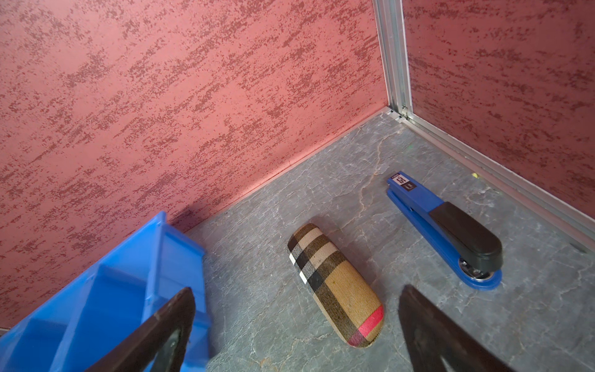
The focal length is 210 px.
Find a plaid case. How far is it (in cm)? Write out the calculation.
Pixel: (335, 287)
Opposite edges: (315, 301), (356, 270)
Apparent size = √((356 − 315)² + (301 − 270)²) = 51 px
Physical size ≈ 6.1 cm
Depth = focal length × physical size / apparent size = 210 × 6.1 / 51 = 25.1 cm
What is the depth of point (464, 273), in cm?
22.1
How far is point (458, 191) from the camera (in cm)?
28.1
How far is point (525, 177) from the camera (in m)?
0.299
